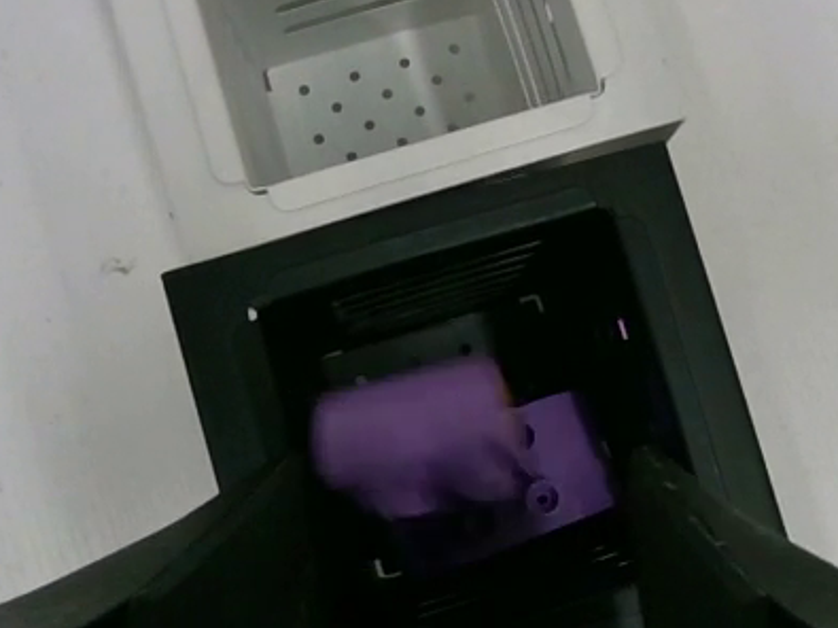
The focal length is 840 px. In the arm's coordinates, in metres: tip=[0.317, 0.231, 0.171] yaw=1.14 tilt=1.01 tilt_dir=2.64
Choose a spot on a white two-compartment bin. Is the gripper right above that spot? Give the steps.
White two-compartment bin: pixel (359, 28)
Where the gripper would land: (454, 471)
Error right in the image ≈ -0.027 m
Error up in the image ≈ 0.142 m
Image right, in the arm's axes = (cos(yaw), sin(yaw)) = (cos(1.14), sin(1.14)) = (0.418, 0.909)
Image up, in the arm's axes = (-sin(yaw), cos(yaw)) = (-0.909, 0.418)
Move = error right × image right + error up × image up = -0.027 × (0.418, 0.909) + 0.142 × (-0.909, 0.418) = (-0.140, 0.035) m
New position = tip + move = (0.317, 0.231) + (-0.140, 0.035) = (0.177, 0.266) m
Length of the move = √((-0.140)² + 0.035²) = 0.144 m
Lined up (within 0.02 m)? 0.144 ≥ 0.02, so no
